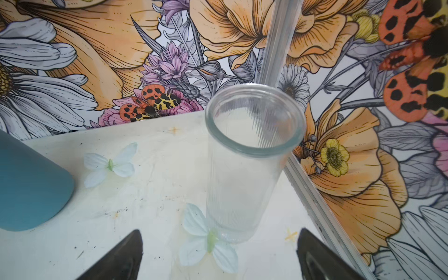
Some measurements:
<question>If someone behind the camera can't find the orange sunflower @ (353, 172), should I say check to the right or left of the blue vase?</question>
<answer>right</answer>
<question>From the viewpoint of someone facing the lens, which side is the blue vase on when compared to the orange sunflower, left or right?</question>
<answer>right</answer>
